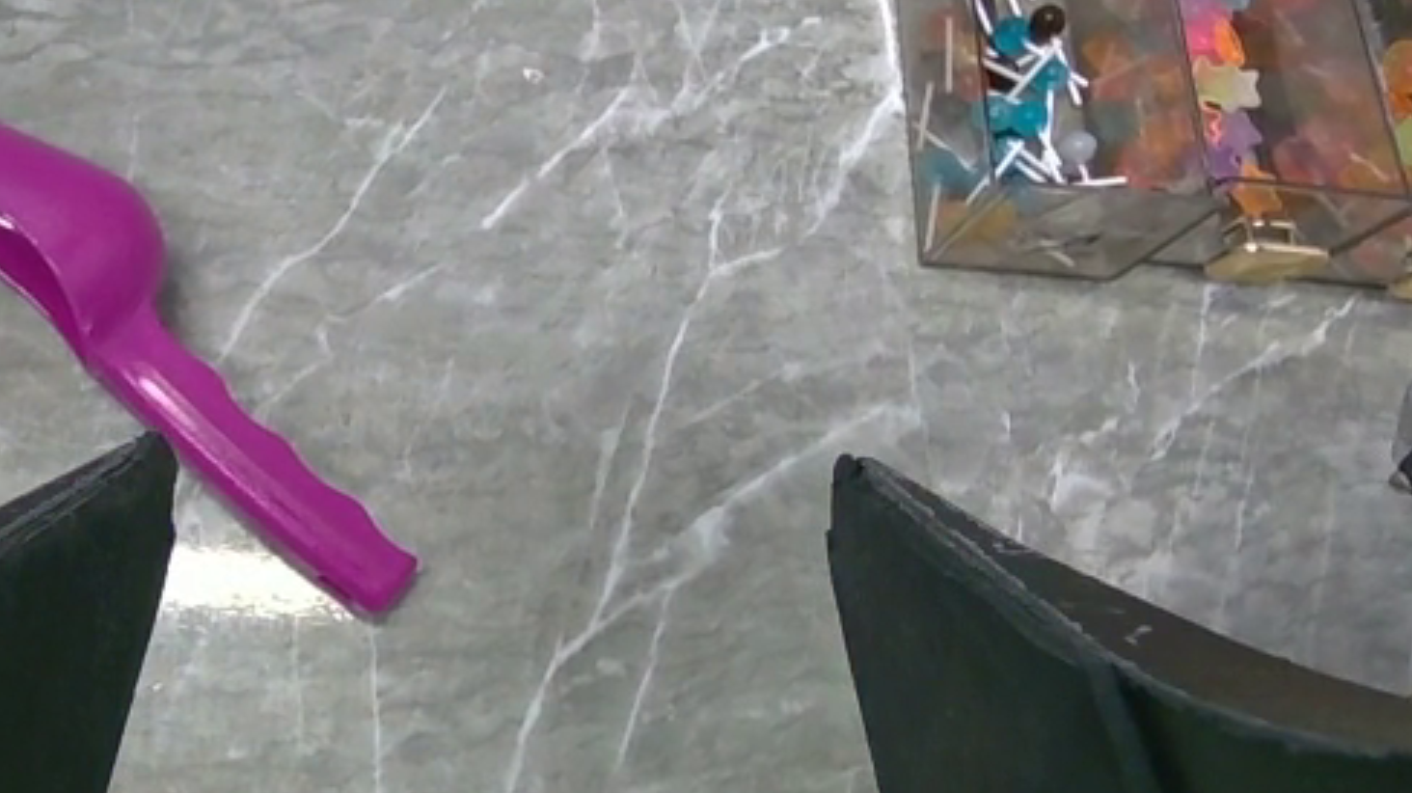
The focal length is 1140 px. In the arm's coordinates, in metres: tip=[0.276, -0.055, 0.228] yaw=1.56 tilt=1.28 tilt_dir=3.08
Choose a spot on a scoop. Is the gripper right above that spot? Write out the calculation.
Scoop: pixel (59, 224)
Going straight down, the gripper lands at: (401, 660)
Error right in the picture: about -0.106 m
Error up in the picture: about 0.110 m
Picture right, in the arm's axes = (cos(yaw), sin(yaw)) = (cos(1.56), sin(1.56)) = (0.011, 1.000)
Picture up, in the arm's axes = (-sin(yaw), cos(yaw)) = (-1.000, 0.011)
Move = error right * picture right + error up * picture up = -0.106 * (0.011, 1.000) + 0.110 * (-1.000, 0.011) = (-0.111, -0.105) m
Target = tip + move = (0.276, -0.055) + (-0.111, -0.105) = (0.165, -0.160) m
Distance to move = sqrt((-0.111)^2 + (-0.105)^2) = 0.153 m
Lined up (within 0.02 m)? 0.153 >= 0.02, so no
